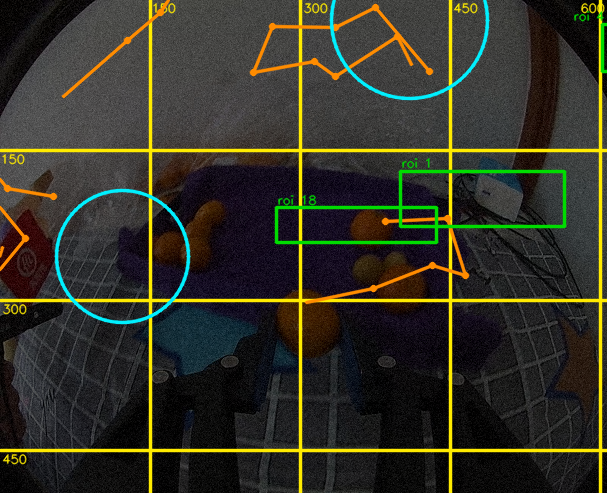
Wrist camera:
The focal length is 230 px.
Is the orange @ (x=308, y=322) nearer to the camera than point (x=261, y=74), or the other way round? the orange @ (x=308, y=322)
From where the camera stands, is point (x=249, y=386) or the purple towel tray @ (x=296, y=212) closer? point (x=249, y=386)
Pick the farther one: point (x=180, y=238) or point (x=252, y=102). point (x=252, y=102)
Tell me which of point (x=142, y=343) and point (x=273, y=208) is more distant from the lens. point (x=273, y=208)
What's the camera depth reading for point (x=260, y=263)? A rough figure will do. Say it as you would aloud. nine inches
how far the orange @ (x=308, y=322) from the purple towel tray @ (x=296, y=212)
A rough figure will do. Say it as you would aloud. eight inches
